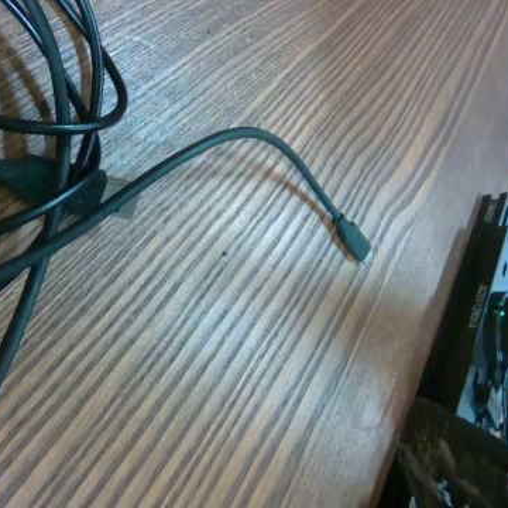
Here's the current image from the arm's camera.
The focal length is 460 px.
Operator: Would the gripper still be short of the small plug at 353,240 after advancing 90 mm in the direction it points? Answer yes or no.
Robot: yes
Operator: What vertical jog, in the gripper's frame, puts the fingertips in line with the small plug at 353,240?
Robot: Move 3.6 cm down.
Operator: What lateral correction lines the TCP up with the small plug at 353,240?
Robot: Roughly 9.3 cm right.
